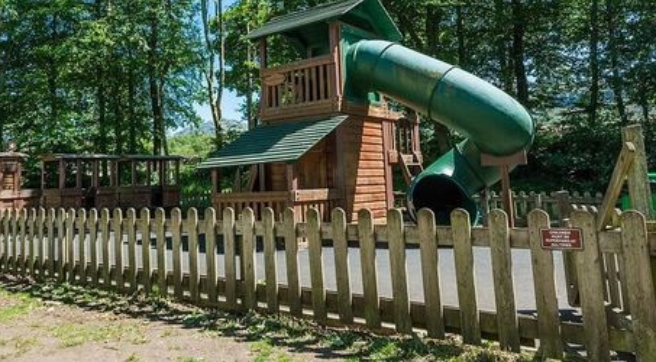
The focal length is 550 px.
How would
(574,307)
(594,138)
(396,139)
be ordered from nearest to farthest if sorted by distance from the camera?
(574,307)
(396,139)
(594,138)

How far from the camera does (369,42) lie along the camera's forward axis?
12.0 meters

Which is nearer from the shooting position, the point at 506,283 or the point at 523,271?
the point at 506,283

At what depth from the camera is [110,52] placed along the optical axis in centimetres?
2380

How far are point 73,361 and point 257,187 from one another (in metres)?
8.83

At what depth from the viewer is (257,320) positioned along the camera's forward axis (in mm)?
5731

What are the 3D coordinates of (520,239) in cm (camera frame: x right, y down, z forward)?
(141, 42, 440)

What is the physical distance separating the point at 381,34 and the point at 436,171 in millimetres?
4641

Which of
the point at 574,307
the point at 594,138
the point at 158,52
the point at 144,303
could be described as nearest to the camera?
the point at 574,307

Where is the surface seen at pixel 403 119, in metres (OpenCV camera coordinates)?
(2.01, -1.74, 15.57)

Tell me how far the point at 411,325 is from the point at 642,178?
218 centimetres

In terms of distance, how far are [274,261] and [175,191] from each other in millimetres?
16600

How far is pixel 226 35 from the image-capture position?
26.5 meters

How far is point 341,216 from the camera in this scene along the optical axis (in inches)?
206

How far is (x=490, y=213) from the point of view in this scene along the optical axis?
4.30 metres

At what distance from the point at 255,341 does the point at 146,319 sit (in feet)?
5.09

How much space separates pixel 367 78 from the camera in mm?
11844

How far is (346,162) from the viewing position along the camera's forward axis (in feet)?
39.3

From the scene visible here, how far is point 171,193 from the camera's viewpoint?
69.6 ft

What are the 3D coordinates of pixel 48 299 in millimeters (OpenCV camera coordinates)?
(-3655, 1536, 7012)

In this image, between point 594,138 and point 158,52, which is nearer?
point 594,138

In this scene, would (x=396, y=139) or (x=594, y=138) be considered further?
(x=594, y=138)

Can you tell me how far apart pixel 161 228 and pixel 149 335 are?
4.68ft
